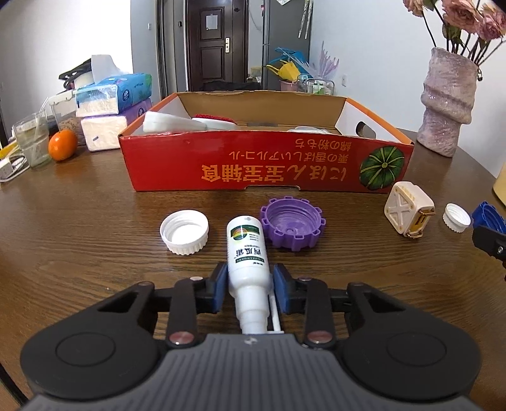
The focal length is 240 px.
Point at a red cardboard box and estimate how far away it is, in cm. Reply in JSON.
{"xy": [268, 167], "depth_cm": 23.5}
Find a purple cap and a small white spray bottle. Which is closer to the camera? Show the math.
Purple cap: pixel (292, 223), depth ≈ 19.7 cm
Small white spray bottle: pixel (247, 252), depth ≈ 14.5 cm
Compare the depths: 14.5 < 19.7
Closer to the camera: small white spray bottle
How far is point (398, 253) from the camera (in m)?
0.185
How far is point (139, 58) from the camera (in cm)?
210.1
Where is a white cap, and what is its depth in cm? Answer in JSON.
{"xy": [184, 232], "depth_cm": 19.1}
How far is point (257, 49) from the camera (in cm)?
362.1
